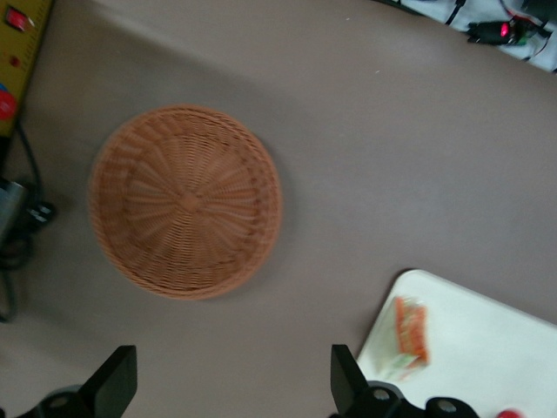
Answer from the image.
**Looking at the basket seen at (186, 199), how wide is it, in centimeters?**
roughly 29.2 cm

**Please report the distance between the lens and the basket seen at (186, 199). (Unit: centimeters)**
roughly 54.0 cm

